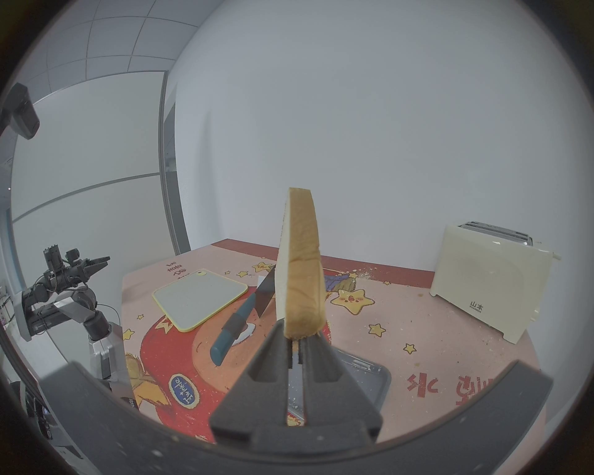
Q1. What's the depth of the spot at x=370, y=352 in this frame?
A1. 0.192 metres

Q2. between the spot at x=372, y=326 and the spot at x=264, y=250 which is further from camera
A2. The spot at x=264, y=250

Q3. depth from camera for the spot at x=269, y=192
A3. 0.635 metres

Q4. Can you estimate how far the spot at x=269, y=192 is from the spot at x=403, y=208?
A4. 0.482 metres

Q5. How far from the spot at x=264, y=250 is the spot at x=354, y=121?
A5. 0.565 metres

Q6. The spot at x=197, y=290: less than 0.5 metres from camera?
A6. Yes

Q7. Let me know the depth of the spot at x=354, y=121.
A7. 0.387 metres

